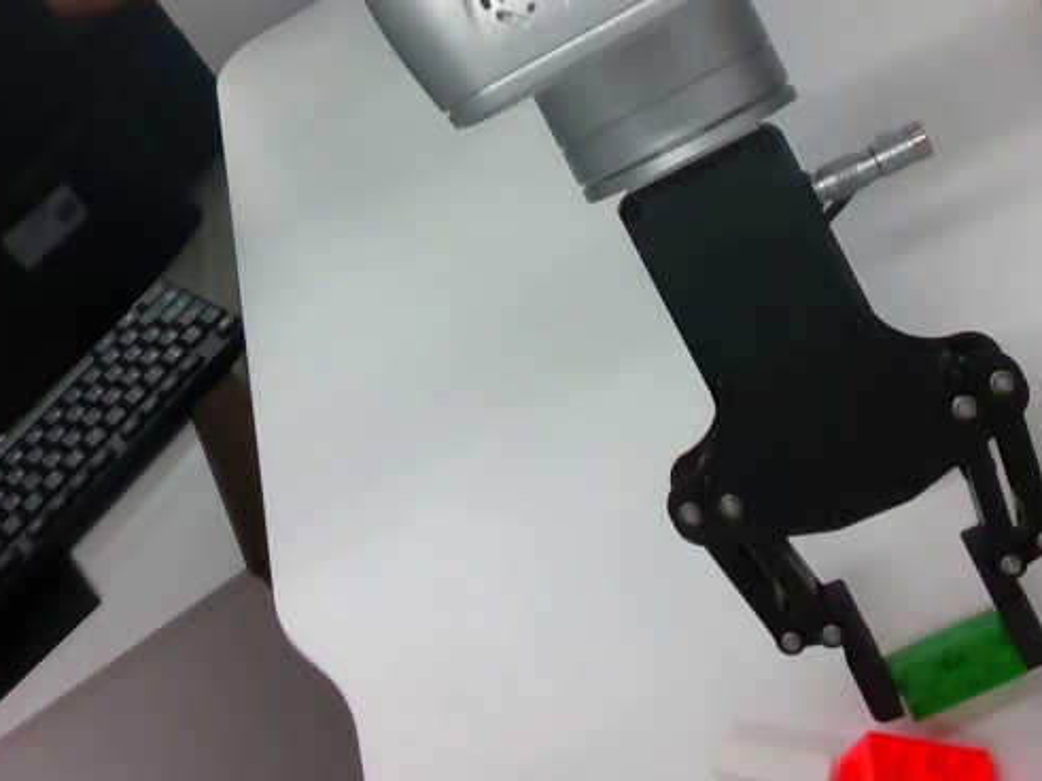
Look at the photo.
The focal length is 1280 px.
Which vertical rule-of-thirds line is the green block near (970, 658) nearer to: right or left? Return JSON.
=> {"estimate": "right"}
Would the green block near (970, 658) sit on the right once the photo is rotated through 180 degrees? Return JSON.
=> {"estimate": "no"}
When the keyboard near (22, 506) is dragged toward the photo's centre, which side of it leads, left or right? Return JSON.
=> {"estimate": "right"}
